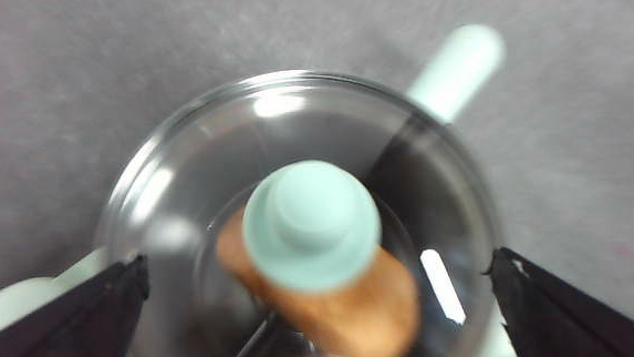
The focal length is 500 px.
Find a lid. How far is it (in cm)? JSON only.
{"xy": [310, 123], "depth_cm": 24.1}
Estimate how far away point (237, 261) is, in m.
0.213
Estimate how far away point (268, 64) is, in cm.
41.2
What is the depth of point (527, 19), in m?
0.446
